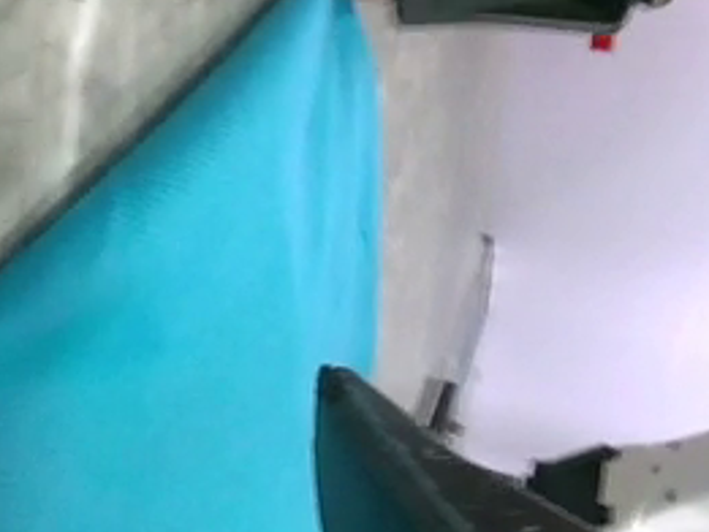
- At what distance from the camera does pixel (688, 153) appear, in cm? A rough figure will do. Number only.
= 89
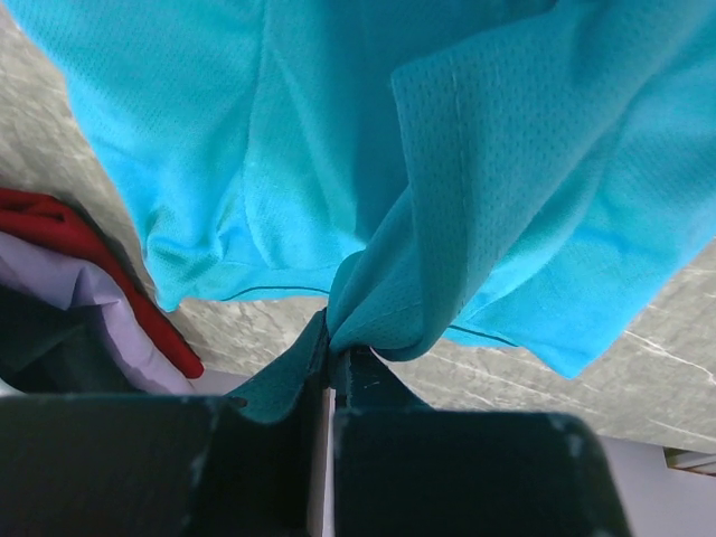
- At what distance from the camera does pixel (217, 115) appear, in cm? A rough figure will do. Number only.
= 14
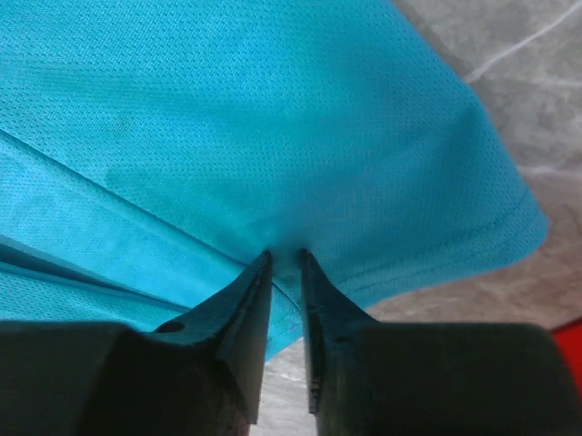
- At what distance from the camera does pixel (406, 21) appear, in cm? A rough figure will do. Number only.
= 9
